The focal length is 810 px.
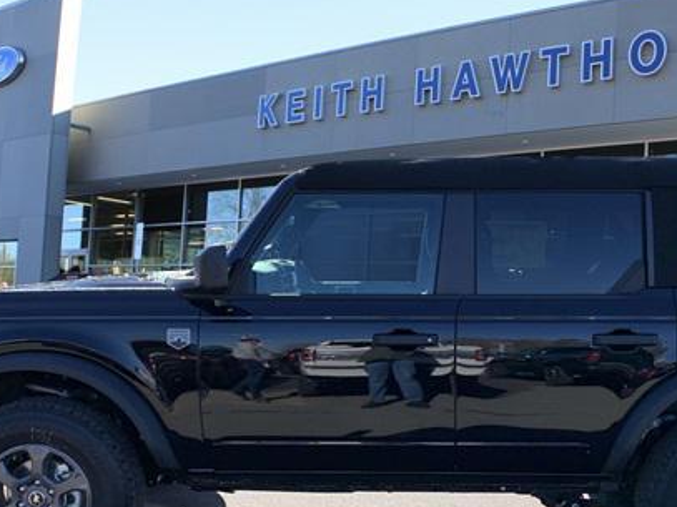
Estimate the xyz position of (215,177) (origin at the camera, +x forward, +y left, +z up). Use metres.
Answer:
(20.82, 3.07, 1.90)

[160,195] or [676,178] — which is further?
[160,195]

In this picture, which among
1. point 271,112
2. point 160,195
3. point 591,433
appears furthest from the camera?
point 160,195

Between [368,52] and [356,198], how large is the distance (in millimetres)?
13302

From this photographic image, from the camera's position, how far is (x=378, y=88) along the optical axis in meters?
16.5

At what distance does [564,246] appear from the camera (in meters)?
3.87

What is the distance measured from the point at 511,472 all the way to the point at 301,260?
1441 mm

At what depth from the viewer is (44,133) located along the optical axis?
22.2 meters

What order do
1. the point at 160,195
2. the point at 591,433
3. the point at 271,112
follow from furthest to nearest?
1. the point at 160,195
2. the point at 271,112
3. the point at 591,433

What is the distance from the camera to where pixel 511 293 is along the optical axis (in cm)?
380

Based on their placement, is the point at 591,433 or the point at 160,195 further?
the point at 160,195

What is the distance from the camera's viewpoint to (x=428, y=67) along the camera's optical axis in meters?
15.8

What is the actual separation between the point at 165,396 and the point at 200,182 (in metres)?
18.4

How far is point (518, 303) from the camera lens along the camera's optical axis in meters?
3.75

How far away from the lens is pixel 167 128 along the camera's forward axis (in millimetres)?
20621

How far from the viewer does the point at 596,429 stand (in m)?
3.65

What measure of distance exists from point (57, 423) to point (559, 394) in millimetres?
2347

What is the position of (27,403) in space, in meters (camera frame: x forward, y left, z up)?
(3.98, 1.49, -0.72)

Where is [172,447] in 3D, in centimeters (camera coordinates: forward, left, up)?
(387, 79, -93)

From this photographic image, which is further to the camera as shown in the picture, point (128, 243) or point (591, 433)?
point (128, 243)

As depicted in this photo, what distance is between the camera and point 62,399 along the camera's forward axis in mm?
4024

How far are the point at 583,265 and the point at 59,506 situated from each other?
2.75 metres

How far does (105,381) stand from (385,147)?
12858 millimetres
